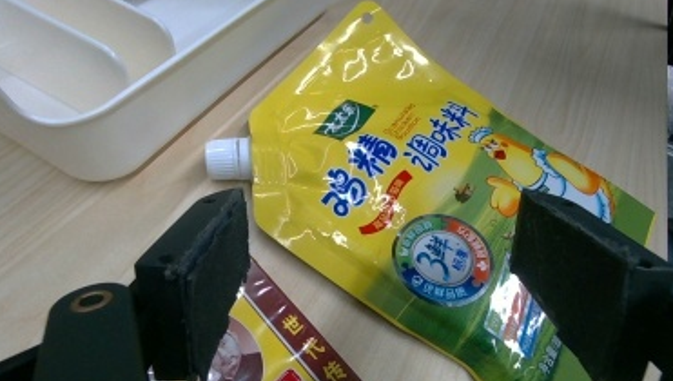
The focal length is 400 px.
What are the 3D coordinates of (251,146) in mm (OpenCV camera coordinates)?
(-41, -22, 193)

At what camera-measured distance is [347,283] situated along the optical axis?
0.169 meters

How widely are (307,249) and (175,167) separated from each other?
0.085 metres

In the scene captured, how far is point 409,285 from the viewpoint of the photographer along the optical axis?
161mm

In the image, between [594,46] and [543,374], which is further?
[594,46]

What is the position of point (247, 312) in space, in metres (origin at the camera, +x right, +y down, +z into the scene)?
(-0.032, 0.044, 0.142)

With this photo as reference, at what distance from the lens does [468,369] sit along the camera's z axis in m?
0.157

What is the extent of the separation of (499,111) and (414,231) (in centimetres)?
12.8

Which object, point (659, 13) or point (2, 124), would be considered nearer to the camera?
point (2, 124)

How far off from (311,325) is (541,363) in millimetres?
90

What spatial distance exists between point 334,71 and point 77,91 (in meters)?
0.132

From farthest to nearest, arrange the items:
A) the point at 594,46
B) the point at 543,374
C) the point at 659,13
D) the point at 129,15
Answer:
the point at 659,13 > the point at 594,46 > the point at 129,15 > the point at 543,374

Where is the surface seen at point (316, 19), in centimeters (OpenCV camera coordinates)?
(-1.5, -12.8, 29.2)

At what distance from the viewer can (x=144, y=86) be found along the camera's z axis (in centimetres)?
16.4

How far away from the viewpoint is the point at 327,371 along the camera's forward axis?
0.438 ft

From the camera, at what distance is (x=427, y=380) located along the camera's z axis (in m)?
0.158

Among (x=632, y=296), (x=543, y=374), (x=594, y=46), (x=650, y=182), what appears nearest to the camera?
(x=632, y=296)

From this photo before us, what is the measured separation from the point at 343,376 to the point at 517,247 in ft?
0.240

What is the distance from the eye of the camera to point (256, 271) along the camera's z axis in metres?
0.151

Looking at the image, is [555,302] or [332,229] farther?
[332,229]

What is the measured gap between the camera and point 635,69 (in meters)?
0.299

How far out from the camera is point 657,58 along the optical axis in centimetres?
31.1
